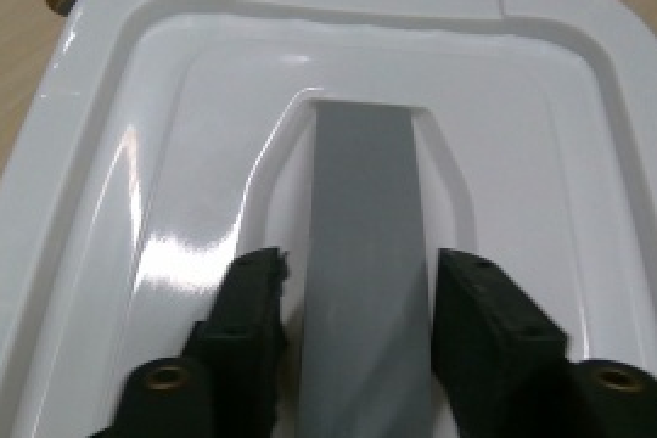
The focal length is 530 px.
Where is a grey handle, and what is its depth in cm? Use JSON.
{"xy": [363, 293], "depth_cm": 9.5}
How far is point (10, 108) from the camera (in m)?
0.30
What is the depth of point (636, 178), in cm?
12.1
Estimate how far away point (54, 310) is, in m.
0.10
